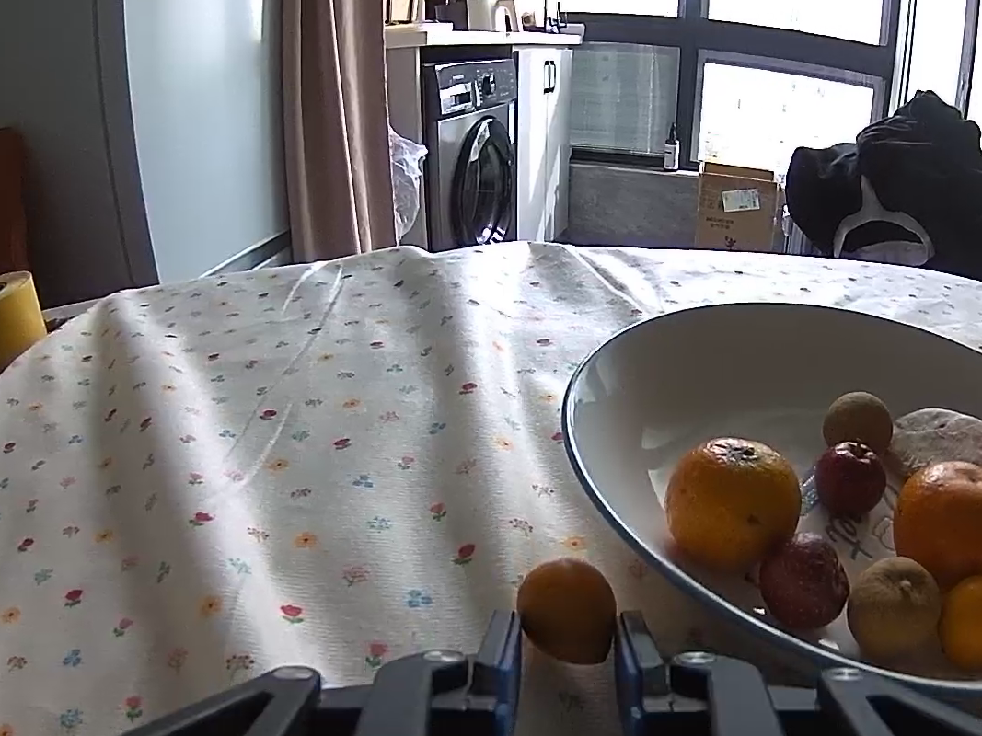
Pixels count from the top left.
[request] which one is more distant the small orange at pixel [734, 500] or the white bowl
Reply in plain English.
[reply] The white bowl is more distant.
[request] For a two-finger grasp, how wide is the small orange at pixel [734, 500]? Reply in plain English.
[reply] Best guess: 1.5 in.
